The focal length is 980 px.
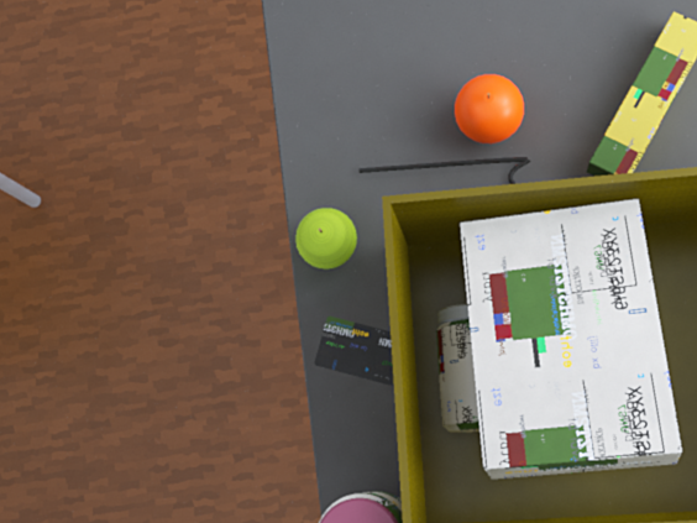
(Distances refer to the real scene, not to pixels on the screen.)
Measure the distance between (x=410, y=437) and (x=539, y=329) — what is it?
150 mm

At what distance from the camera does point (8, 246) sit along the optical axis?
214.7 cm

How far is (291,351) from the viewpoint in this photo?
200.4 centimetres

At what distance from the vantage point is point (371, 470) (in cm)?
99.9

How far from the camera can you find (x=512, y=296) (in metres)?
0.875

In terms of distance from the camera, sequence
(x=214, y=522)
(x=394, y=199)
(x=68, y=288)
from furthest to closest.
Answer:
1. (x=68, y=288)
2. (x=214, y=522)
3. (x=394, y=199)

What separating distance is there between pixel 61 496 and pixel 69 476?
43 millimetres

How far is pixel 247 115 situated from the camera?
212.8 centimetres

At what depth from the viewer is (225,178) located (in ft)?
6.906

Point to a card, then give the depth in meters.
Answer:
(356, 350), 1.026 meters

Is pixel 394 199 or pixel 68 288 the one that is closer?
pixel 394 199

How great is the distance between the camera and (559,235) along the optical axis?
2.901ft

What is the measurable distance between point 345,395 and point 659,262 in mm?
348

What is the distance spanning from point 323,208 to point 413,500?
0.322m

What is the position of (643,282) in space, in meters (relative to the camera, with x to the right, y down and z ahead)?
(0.256, 0.018, 0.852)

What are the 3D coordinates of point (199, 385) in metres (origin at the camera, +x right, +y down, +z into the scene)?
(-0.306, 0.254, 2.018)

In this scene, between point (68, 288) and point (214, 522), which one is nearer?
point (214, 522)

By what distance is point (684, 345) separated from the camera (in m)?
0.976

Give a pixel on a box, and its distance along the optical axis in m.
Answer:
(567,343), 0.848 m
